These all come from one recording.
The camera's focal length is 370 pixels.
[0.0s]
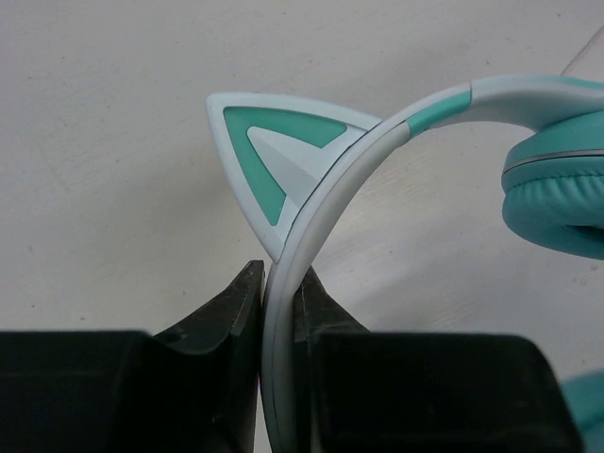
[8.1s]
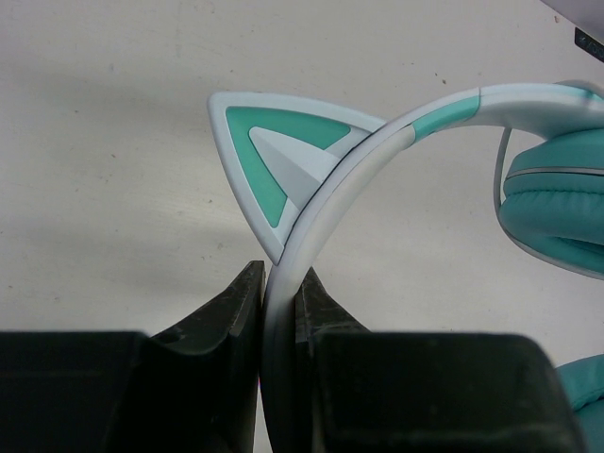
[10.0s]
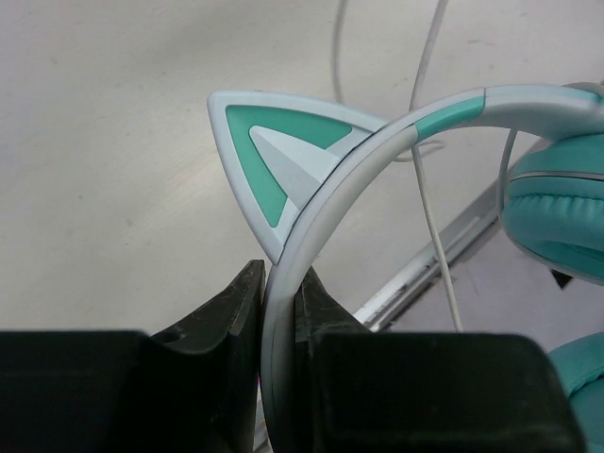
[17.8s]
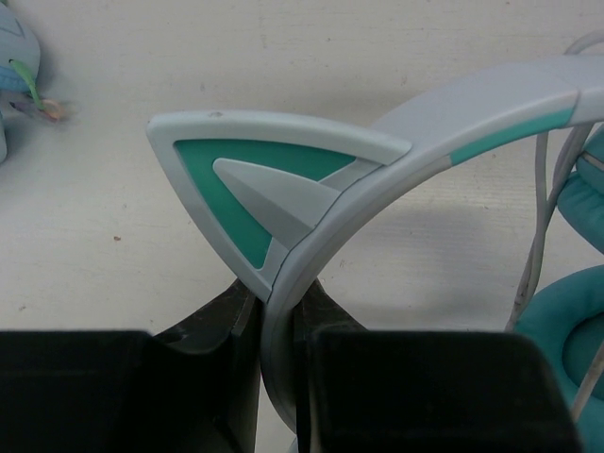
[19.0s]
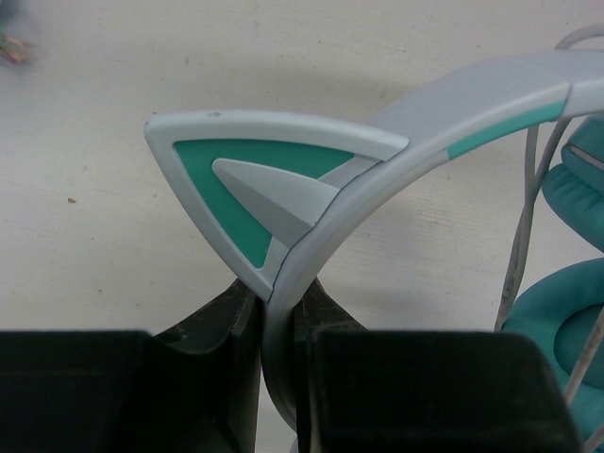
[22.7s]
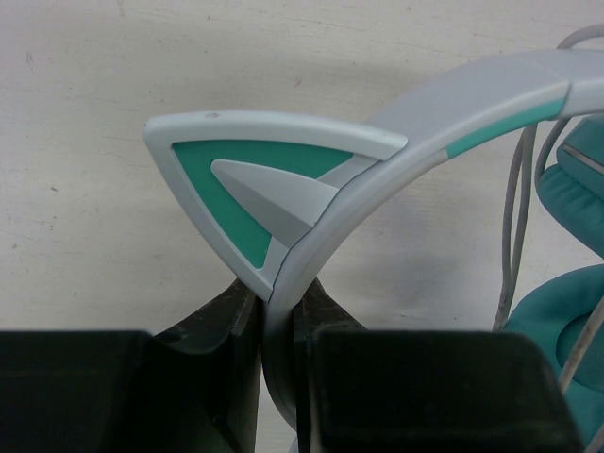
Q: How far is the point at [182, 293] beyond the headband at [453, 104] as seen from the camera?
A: The depth of the point at [182, 293] minus the depth of the headband at [453, 104] comes out to 164 mm.
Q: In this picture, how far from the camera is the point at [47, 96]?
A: The depth of the point at [47, 96] is 228 mm.
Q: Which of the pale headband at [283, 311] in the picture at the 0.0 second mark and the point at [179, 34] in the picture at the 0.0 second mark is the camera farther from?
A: As for the pale headband at [283, 311] in the picture at the 0.0 second mark and the point at [179, 34] in the picture at the 0.0 second mark, the farther away is the point at [179, 34] in the picture at the 0.0 second mark.
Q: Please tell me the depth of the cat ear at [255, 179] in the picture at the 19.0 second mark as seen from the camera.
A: Seen from the camera, the cat ear at [255, 179] in the picture at the 19.0 second mark lies at a depth of 81 mm.
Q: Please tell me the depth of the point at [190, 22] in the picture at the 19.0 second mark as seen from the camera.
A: In camera coordinates, the point at [190, 22] in the picture at the 19.0 second mark has a depth of 312 mm.
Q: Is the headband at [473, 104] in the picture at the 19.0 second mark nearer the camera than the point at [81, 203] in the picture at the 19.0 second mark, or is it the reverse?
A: Looking at the headband at [473, 104] in the picture at the 19.0 second mark and the point at [81, 203] in the picture at the 19.0 second mark, what sits nearer the lens is the headband at [473, 104] in the picture at the 19.0 second mark.
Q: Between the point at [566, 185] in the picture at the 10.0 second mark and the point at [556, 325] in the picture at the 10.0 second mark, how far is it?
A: The distance separating the point at [556, 325] in the picture at the 10.0 second mark and the point at [566, 185] in the picture at the 10.0 second mark is roughly 443 mm.
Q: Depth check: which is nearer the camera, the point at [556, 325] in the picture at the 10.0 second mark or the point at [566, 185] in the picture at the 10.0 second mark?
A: Comparing the point at [556, 325] in the picture at the 10.0 second mark with the point at [566, 185] in the picture at the 10.0 second mark, the nearer to the camera is the point at [566, 185] in the picture at the 10.0 second mark.
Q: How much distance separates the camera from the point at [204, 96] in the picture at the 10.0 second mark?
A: The depth at the point at [204, 96] in the picture at the 10.0 second mark is 348 mm.
